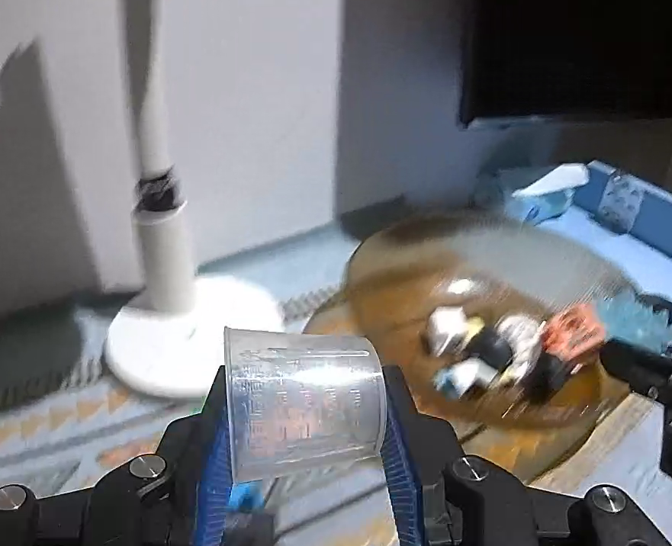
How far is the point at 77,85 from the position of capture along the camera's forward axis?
0.331 metres

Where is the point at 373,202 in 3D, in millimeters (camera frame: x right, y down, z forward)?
(46, -85, 563)

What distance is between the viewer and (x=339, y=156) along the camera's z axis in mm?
506

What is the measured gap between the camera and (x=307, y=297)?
46.1 cm

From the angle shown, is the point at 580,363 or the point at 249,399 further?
the point at 580,363

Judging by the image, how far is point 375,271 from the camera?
416mm

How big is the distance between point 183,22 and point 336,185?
0.247 meters

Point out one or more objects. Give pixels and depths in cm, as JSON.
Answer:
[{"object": "cup", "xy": [303, 398], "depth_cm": 11.3}]

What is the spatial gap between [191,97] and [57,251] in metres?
0.194

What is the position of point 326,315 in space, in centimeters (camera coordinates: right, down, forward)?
(-0.8, 4.0, 43.8)

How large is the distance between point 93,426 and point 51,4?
13.39 inches

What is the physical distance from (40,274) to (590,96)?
685 millimetres

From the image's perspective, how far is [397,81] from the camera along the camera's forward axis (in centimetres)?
49.8

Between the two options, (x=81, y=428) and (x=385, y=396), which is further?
(x=81, y=428)

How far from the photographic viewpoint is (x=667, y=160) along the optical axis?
3.438 ft

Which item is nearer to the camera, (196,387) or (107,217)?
(196,387)

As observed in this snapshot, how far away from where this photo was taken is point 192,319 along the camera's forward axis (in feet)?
1.303

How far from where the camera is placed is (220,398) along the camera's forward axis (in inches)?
4.17
